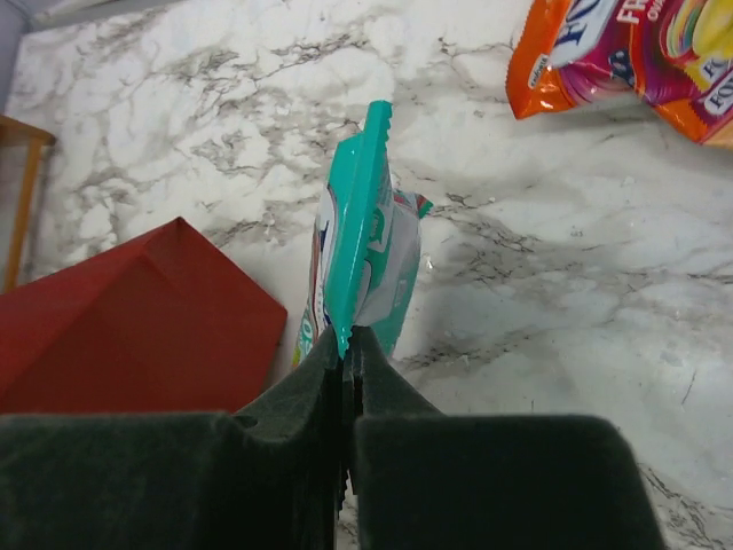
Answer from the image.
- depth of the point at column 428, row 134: 325 mm.
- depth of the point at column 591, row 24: 237 mm.
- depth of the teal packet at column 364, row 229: 129 mm.
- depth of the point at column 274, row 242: 377 mm.
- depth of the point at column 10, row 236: 571 mm.
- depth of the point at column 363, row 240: 130 mm.
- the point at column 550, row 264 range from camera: 277 mm.
